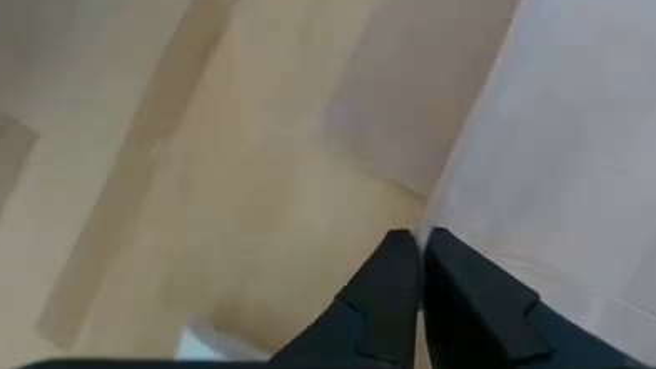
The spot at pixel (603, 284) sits 14cm from the camera.
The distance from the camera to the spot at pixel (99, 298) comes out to 17cm.
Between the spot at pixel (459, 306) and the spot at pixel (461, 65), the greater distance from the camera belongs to the spot at pixel (461, 65).
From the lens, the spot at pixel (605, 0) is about 14cm away.
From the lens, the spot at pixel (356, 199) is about 16cm away.
